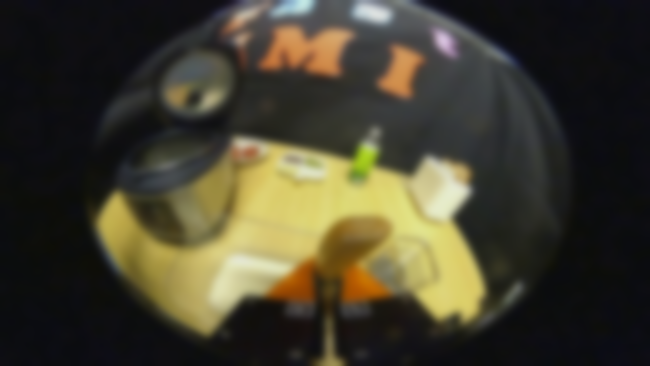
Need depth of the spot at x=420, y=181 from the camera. 48.8 cm.
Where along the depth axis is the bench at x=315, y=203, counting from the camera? 38.2 cm.
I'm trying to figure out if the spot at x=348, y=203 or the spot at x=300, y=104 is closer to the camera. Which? The spot at x=348, y=203.
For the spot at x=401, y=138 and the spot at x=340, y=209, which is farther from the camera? The spot at x=401, y=138.
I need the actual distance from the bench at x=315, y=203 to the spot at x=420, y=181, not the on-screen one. 37.1 cm.
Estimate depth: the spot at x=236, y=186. 36.6 cm.
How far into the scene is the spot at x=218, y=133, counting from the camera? 23.8 cm.
